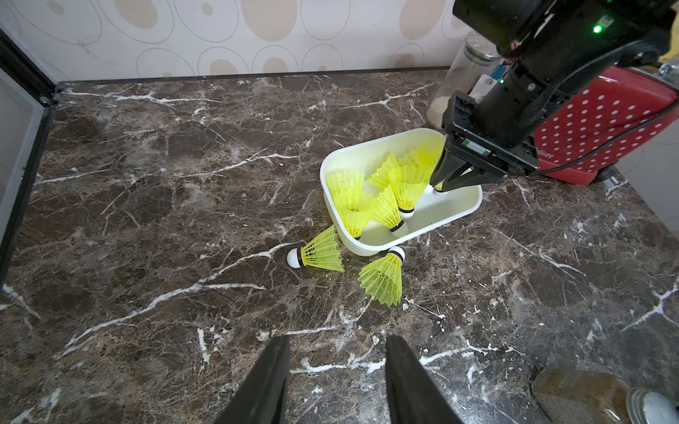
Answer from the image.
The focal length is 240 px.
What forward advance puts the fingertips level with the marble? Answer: 0.176 m
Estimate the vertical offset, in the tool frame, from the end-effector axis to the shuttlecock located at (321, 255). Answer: down: 0.105 m
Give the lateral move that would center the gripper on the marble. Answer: left: 0.241 m
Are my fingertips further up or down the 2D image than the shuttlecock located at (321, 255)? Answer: down
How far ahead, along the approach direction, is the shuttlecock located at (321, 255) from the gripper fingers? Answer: 0.198 m
